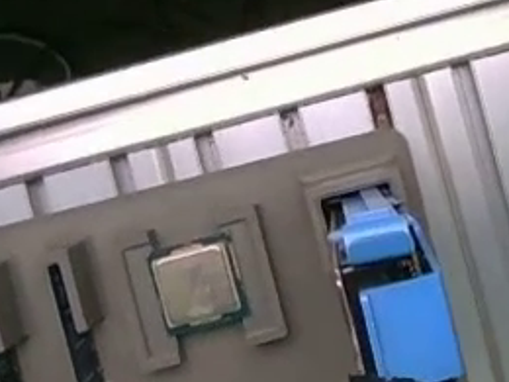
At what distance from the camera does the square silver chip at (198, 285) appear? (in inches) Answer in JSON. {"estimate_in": 13}
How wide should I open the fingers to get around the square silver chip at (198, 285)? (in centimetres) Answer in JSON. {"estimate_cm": 3}
